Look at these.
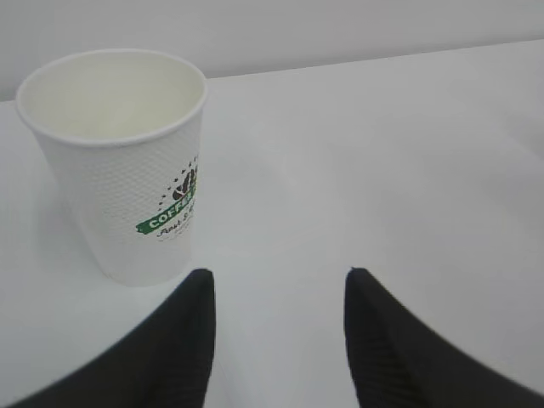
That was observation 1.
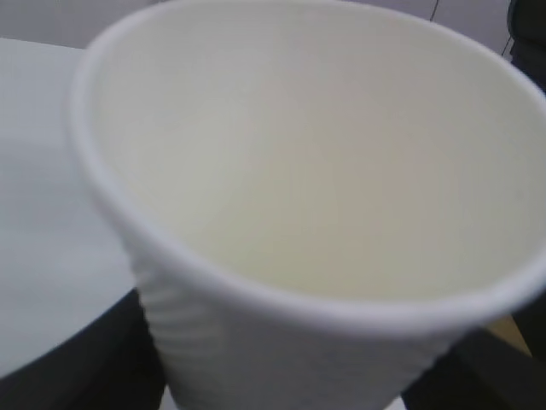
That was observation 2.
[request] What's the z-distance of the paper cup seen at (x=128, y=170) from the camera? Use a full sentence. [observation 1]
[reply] The z-distance from the camera to the paper cup seen at (x=128, y=170) is 7.1 inches.
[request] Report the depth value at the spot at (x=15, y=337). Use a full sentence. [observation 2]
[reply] The estimated depth of the spot at (x=15, y=337) from the camera is 7.6 inches.
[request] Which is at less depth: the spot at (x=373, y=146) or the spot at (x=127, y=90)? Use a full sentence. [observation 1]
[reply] When the spot at (x=373, y=146) and the spot at (x=127, y=90) are compared by distance to the camera, the closer is the spot at (x=127, y=90).
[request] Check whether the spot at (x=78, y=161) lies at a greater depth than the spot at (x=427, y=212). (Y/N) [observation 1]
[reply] N
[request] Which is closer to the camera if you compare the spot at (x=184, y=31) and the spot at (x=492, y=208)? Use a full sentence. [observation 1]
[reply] Between the spot at (x=184, y=31) and the spot at (x=492, y=208), the one more in the foreground is the spot at (x=492, y=208).
